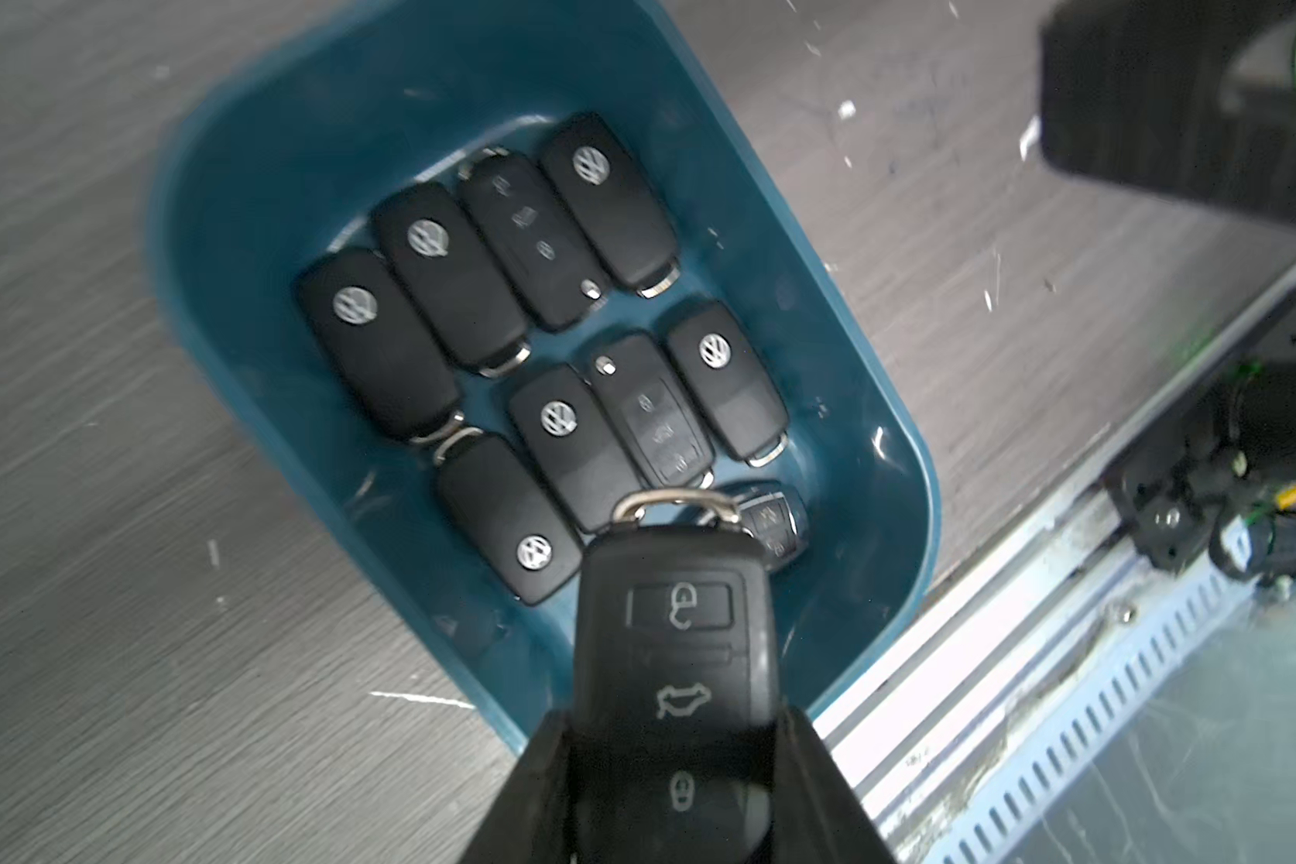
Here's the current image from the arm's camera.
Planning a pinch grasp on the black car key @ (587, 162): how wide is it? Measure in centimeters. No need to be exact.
Roughly 3 cm.
